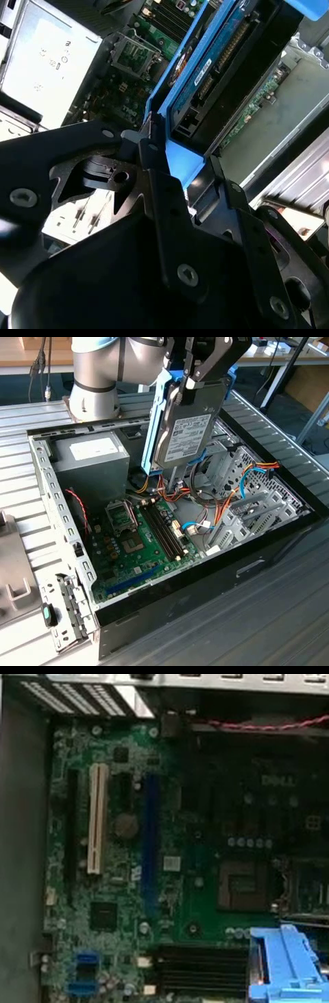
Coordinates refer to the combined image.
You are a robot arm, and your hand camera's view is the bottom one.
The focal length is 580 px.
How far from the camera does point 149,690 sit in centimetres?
32.9

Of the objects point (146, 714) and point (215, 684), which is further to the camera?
point (146, 714)

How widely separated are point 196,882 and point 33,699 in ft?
0.588

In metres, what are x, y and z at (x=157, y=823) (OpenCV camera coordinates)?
(-0.005, -0.011, 0.463)

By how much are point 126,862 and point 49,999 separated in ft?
0.410

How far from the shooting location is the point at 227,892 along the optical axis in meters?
0.455

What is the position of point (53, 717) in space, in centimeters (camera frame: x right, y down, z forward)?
(-8.6, -9.6, 47.9)

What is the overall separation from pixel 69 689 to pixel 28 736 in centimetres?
6.2

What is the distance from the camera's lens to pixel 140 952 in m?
0.465

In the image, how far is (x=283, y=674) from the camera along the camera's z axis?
302mm

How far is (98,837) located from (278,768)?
0.492 ft

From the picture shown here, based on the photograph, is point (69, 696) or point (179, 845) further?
point (179, 845)

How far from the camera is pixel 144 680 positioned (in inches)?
12.27

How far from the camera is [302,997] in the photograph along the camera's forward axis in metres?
0.144

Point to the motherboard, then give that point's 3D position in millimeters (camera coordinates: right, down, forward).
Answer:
(180,874), at (14, 29, 463)

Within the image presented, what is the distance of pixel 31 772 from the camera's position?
0.449 metres

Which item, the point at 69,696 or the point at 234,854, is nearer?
the point at 69,696

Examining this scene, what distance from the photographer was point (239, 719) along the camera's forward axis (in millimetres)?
320
